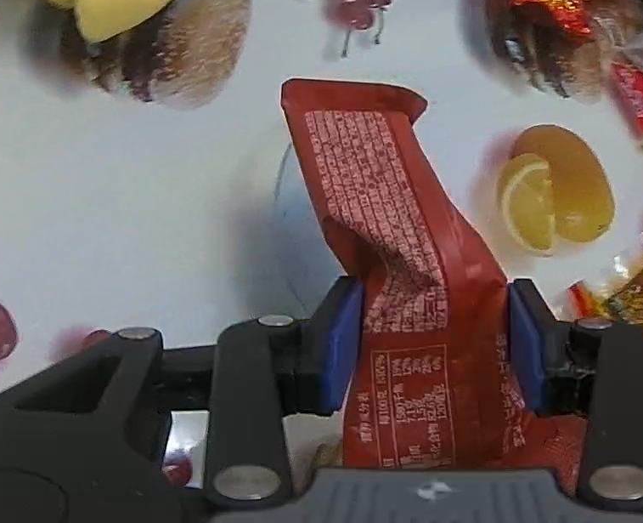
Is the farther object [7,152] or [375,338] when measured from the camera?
[7,152]

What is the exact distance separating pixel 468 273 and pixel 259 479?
90mm

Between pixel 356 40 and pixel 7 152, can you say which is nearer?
pixel 7 152

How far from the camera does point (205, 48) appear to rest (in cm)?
26.9

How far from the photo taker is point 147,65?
0.26 m

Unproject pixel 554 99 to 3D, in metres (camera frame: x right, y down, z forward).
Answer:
(0.126, -0.087, 0.322)

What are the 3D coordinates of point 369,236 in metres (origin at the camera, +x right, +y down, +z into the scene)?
(0.011, -0.006, 0.148)

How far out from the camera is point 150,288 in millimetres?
224

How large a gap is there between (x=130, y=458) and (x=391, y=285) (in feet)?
0.29

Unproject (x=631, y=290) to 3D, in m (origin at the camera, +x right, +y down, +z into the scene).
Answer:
(0.152, 0.018, 0.290)

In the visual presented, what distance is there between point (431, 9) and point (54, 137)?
0.21 m

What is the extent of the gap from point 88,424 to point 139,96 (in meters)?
0.20

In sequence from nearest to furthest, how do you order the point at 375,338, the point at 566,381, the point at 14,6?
the point at 566,381 → the point at 375,338 → the point at 14,6

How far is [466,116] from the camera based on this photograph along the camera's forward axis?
0.30 m

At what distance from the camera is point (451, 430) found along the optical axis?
0.457ft

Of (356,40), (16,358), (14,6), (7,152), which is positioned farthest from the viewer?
(356,40)

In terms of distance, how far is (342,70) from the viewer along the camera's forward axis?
287 millimetres

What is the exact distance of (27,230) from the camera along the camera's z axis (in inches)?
8.47

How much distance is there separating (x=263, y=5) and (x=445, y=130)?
0.11 m

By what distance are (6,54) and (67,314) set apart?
0.378ft

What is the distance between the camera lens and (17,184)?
22.0cm

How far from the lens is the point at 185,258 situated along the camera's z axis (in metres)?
0.23

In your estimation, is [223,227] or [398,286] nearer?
[398,286]
